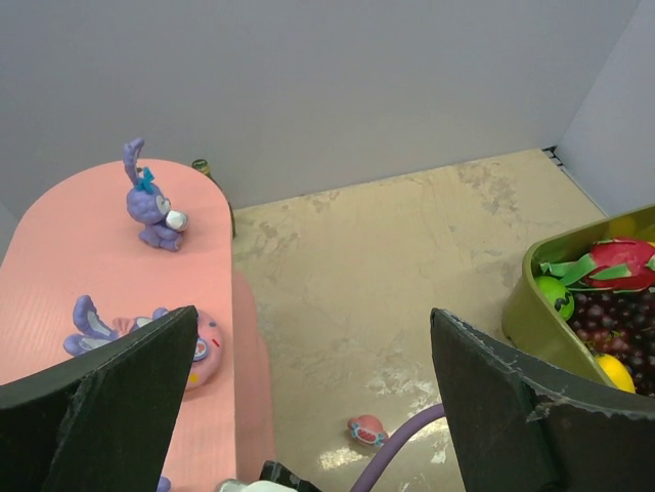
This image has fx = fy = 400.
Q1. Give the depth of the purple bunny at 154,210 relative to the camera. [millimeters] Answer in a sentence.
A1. In this image, the depth of the purple bunny at 154,210 is roughly 306mm.

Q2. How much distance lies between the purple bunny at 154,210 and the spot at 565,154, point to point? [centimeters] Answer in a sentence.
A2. A string stretched from the purple bunny at 154,210 to the spot at 565,154 would measure 102.0cm.

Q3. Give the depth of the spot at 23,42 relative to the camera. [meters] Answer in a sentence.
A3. Relative to the camera, the spot at 23,42 sits at a depth of 0.512m.

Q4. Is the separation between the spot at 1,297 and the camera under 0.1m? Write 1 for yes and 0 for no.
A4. 0

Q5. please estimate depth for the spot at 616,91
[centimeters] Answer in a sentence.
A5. The camera sees the spot at 616,91 at a depth of 82.8cm.

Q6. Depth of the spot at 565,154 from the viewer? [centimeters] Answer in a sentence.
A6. The spot at 565,154 is at a depth of 99.6cm.

